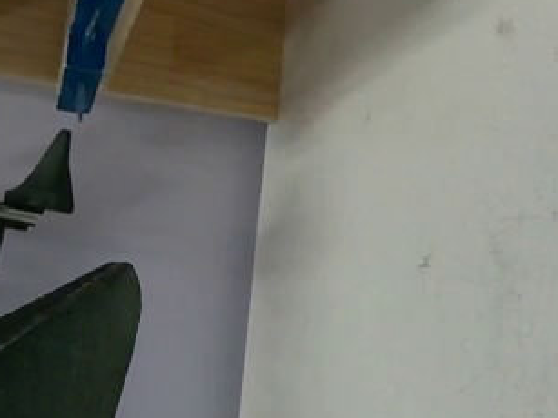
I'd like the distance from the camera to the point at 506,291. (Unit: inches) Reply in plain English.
Maybe 16.3 in.
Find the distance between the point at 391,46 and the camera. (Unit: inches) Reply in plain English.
I'd estimate 23.3 in.
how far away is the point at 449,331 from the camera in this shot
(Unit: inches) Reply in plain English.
The camera is 18.3 in from the point at 449,331.
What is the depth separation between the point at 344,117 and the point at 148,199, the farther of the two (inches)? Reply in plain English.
Depth difference is 8.3 in.
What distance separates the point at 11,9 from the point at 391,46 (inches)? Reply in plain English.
Looks like 16.5 in.
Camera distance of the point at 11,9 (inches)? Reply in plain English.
The depth is 30.2 in.
